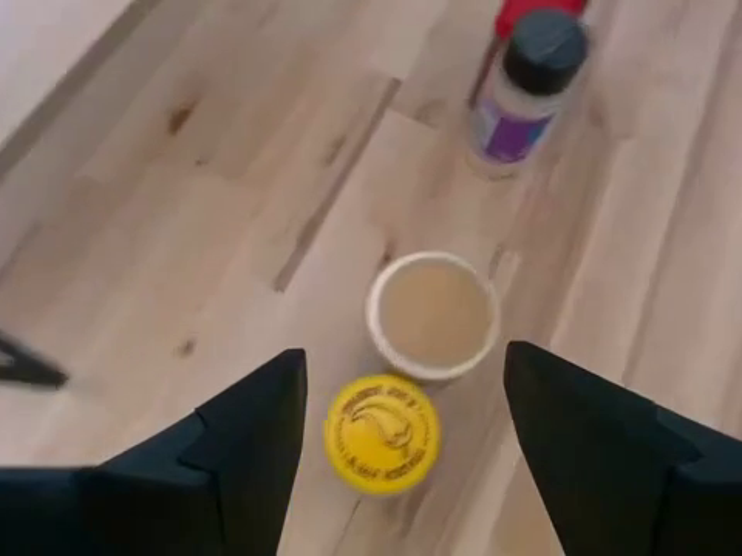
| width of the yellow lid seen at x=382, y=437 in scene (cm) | 4.8 |
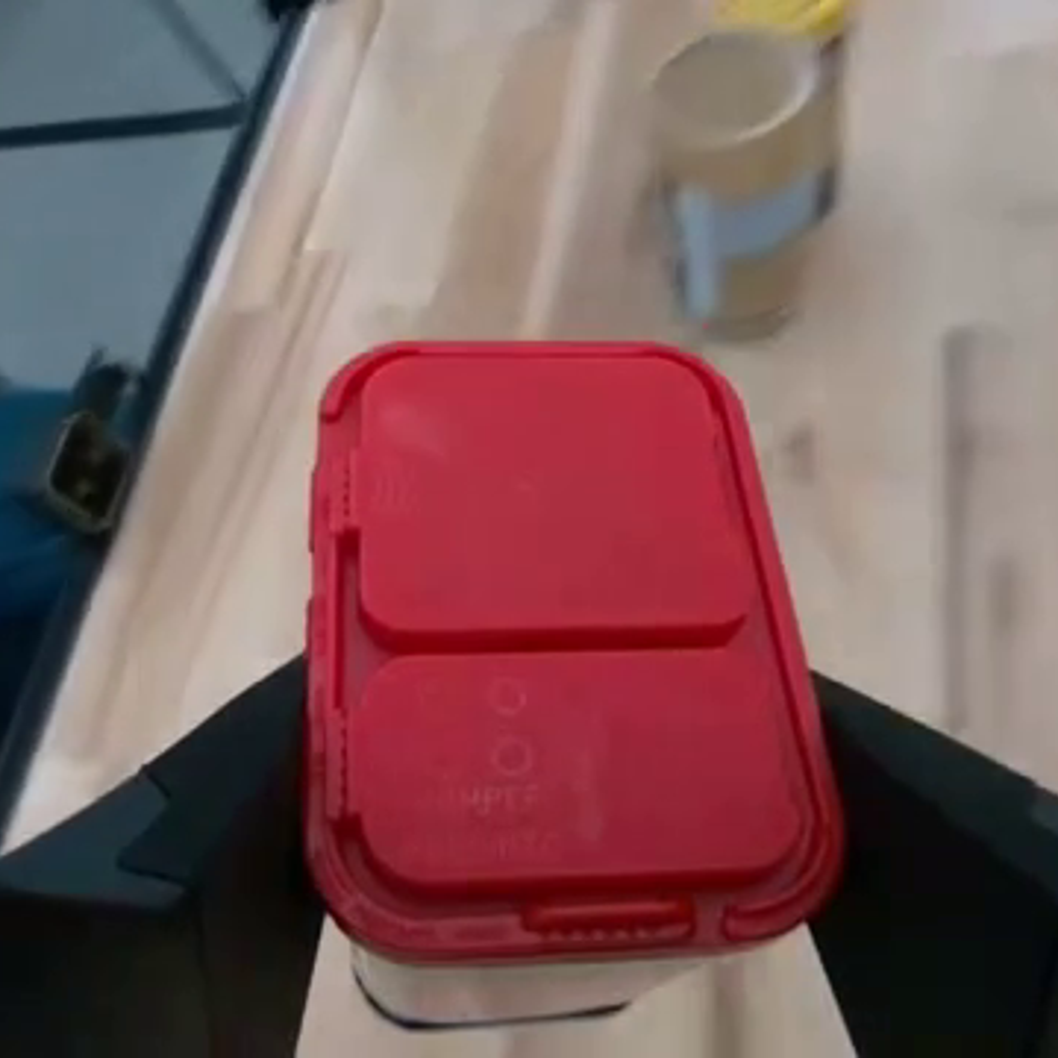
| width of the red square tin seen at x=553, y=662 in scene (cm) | 4.6 |
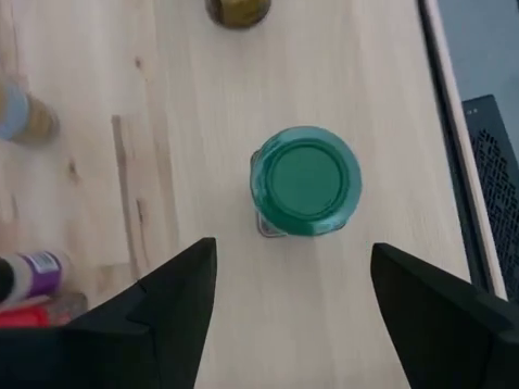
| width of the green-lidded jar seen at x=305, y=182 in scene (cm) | 4.5 |
